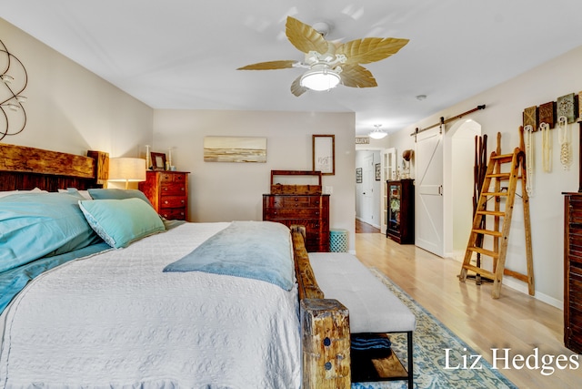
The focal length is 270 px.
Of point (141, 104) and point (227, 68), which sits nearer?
point (227, 68)

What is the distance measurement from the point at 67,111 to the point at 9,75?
1.86 feet

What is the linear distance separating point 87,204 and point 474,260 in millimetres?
4772

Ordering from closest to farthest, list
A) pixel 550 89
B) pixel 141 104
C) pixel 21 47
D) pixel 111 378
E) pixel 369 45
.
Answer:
pixel 111 378, pixel 369 45, pixel 21 47, pixel 550 89, pixel 141 104

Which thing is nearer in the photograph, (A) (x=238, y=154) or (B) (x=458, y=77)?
(B) (x=458, y=77)

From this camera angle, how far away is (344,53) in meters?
1.81

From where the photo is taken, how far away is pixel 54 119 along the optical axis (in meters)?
2.50

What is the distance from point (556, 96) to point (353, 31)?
2158 millimetres

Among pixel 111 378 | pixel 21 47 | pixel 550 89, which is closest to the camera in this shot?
pixel 111 378

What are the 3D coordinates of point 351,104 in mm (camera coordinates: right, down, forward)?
(912, -1358, 4043)

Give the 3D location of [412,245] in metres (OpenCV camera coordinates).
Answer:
(2.40, 1.01, 5.30)

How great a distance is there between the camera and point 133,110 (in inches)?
149

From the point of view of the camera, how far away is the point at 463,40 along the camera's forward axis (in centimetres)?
229

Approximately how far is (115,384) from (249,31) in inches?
92.8

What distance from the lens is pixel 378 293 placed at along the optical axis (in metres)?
1.59

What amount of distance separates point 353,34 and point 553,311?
3.08m

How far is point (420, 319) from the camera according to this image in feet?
7.48

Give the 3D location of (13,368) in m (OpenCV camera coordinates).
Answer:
(-0.99, 0.62, 0.95)

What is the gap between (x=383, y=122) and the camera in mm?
5164

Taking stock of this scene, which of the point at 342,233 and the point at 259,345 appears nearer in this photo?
the point at 259,345

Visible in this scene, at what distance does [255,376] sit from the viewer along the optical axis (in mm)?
913

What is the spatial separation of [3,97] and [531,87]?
485cm

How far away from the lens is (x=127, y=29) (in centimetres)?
217
